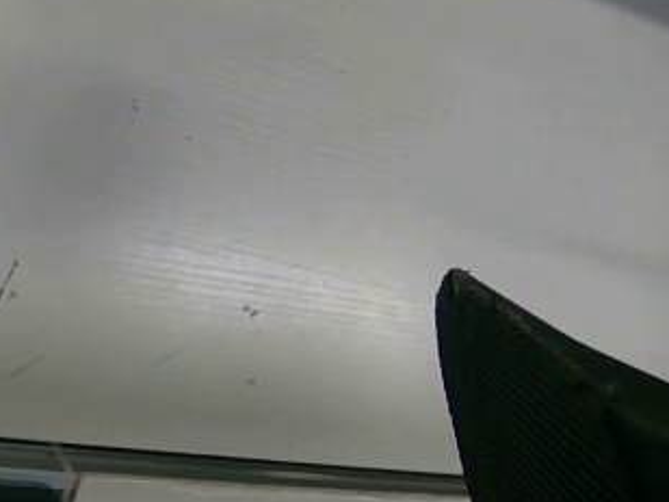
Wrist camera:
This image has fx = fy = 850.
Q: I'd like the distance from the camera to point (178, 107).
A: Roughly 35.9 centimetres from the viewpoint.
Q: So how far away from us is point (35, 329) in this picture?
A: Estimated at 37.1 centimetres.
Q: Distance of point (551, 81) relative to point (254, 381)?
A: Looks like 21.3 centimetres.
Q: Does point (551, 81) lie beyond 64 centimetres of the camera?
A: No.
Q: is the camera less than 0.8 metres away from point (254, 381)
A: Yes.
